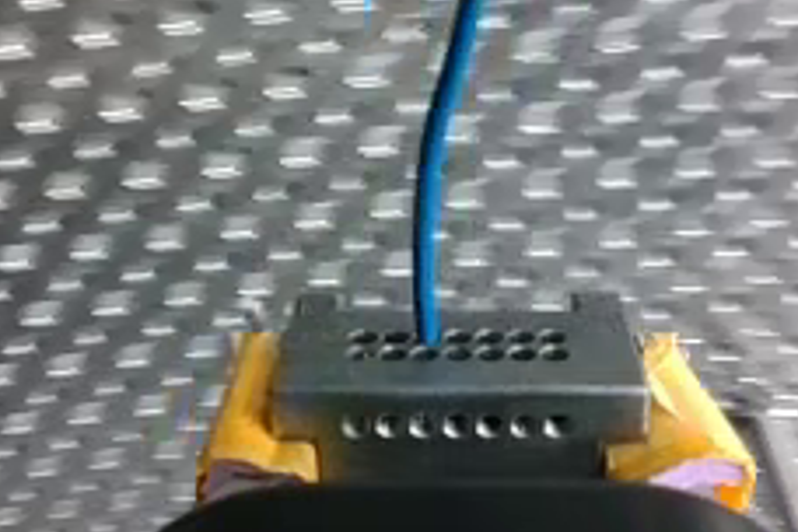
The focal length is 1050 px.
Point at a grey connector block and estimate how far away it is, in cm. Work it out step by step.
Pixel: (502, 404)
Opposite edges: (274, 386), (645, 386)
Apparent size = 645 − 274 = 371 px
True size ≈ 4.0 cm
Distance from the camera = focal length × true size / apparent size = 1050 × 4.0 / 371 = 11.3 cm
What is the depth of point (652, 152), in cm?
27.0
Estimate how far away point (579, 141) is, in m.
0.267
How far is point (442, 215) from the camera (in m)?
0.279
